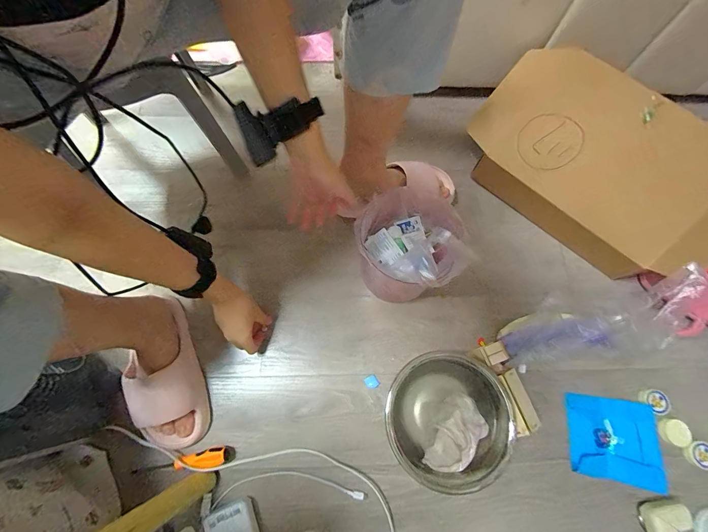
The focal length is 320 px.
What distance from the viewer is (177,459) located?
0.511m

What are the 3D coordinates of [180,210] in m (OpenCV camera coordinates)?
(-0.410, -0.131, 0.748)

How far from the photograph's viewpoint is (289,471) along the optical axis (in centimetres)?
52.7

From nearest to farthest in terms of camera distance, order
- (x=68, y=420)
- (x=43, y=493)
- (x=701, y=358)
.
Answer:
(x=43, y=493) → (x=68, y=420) → (x=701, y=358)

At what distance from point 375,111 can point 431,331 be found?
425mm

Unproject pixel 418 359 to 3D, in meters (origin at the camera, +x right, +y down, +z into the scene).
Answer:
(0.108, 0.155, 0.529)

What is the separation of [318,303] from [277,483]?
0.310 metres

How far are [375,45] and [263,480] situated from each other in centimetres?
64.9

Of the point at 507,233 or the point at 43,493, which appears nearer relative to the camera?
the point at 43,493

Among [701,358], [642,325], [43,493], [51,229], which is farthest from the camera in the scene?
[701,358]

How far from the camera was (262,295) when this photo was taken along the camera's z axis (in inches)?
24.37

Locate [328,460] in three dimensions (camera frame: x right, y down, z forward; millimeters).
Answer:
(-42, 326, 533)

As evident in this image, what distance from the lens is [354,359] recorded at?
0.592m

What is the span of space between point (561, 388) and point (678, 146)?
47.1 cm

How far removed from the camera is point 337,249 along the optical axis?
2.130ft

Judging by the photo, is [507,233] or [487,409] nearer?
[487,409]

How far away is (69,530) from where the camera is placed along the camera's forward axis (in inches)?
16.64

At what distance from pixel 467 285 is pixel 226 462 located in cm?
52.7

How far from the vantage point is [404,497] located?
522 mm

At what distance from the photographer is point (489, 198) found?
27.34 inches

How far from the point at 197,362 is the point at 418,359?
0.390 m

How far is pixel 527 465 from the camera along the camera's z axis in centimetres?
54.0

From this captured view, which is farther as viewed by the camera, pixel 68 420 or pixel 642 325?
pixel 642 325
